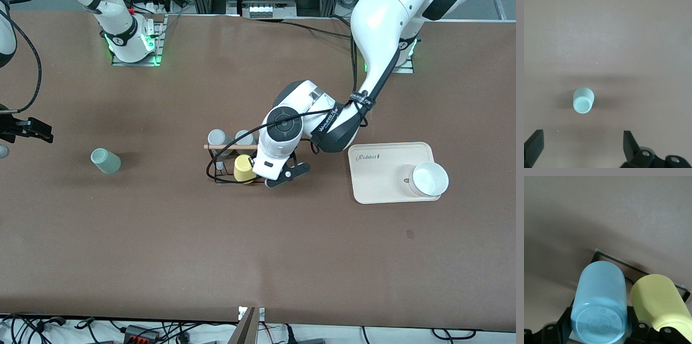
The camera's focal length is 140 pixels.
Distance from the jaw tips to the mint cup seen at [583, 101] along the approach axis, in inches? A rough figure will do. Write numbers in words.
ten inches
